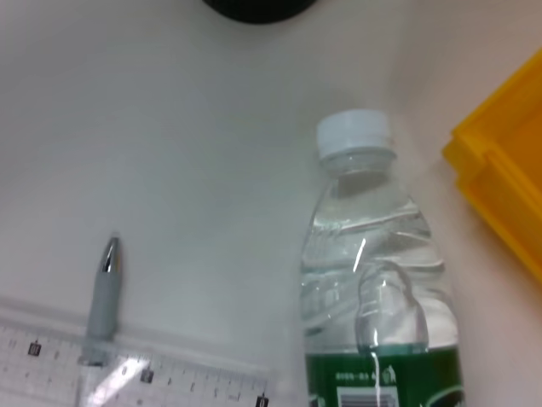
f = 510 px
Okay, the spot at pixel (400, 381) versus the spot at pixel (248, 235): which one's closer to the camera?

the spot at pixel (400, 381)

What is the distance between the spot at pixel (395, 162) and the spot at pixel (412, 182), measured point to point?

about 1.2 cm

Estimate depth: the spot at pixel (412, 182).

about 24.5 cm

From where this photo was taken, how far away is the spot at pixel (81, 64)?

about 26.0 cm

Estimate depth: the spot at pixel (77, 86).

about 25.7 cm

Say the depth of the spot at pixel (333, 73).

about 25.7 cm

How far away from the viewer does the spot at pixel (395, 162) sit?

about 24.7 cm

